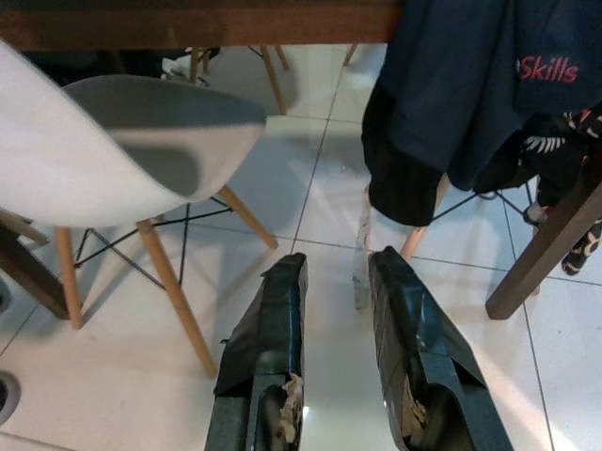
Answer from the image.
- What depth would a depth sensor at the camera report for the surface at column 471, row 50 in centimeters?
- roughly 31.3 cm
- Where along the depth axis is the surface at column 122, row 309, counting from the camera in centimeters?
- roughly 87.2 cm
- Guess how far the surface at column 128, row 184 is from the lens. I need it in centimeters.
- roughly 39.4 cm
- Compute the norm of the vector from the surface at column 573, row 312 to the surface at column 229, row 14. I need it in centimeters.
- roughly 91.3 cm
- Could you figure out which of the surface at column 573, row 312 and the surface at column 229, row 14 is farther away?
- the surface at column 573, row 312
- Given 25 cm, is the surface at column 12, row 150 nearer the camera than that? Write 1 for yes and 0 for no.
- 0
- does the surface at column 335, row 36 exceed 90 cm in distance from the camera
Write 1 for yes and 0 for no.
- 0
